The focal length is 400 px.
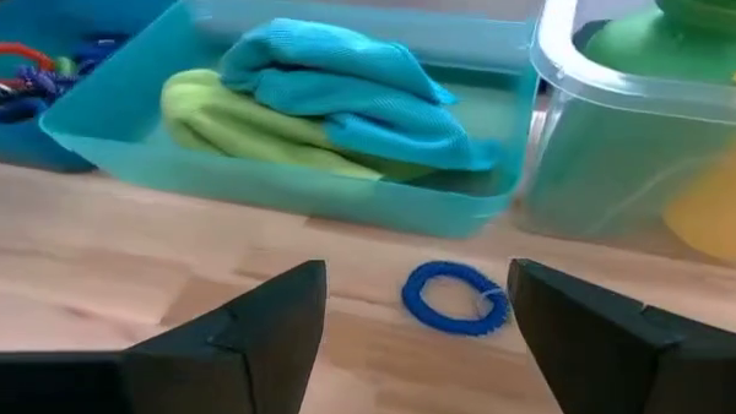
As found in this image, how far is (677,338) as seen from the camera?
61 mm

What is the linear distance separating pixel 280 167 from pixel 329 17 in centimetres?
17.4

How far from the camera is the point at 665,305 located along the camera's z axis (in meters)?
0.22

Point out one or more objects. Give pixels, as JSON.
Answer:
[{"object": "small blue rubbery ring", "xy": [456, 297]}]

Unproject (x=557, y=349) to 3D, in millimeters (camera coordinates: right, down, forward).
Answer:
(40, 30, 84)

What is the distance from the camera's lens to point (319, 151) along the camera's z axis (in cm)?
27.1

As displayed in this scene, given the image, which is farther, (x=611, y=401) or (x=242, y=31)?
(x=242, y=31)

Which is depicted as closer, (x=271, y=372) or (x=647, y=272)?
(x=271, y=372)

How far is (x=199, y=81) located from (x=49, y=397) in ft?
0.93

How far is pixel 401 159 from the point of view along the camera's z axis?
255mm

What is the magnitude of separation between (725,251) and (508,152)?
0.14 m

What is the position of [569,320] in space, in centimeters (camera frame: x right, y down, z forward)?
(4.0, 2.3, 7.9)

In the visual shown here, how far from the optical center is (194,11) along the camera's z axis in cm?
35.5

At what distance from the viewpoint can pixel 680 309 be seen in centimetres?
21.8

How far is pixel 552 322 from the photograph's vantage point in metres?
0.09

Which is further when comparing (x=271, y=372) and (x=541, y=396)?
(x=541, y=396)

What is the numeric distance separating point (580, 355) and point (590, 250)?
19.4 cm

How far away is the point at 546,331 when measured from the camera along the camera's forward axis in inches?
3.47
